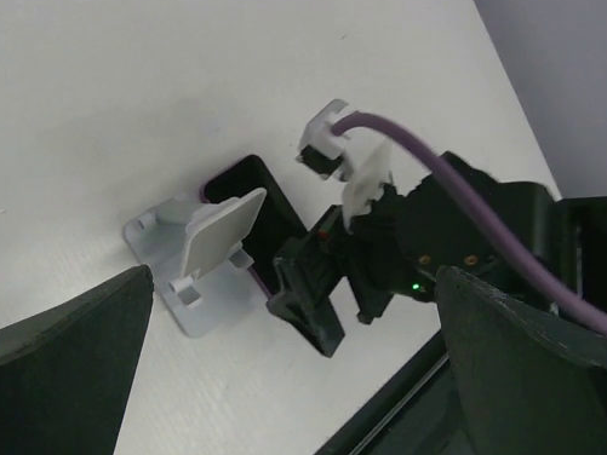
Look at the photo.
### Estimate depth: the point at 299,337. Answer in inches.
17.5 inches.

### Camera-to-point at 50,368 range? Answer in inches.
3.5 inches.

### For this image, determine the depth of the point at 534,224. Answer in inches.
8.1 inches.

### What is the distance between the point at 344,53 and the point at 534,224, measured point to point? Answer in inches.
15.2 inches.

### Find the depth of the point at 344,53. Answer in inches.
21.0 inches.

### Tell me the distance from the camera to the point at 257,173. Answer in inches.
17.2 inches.

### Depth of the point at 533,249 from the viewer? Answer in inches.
8.0 inches.

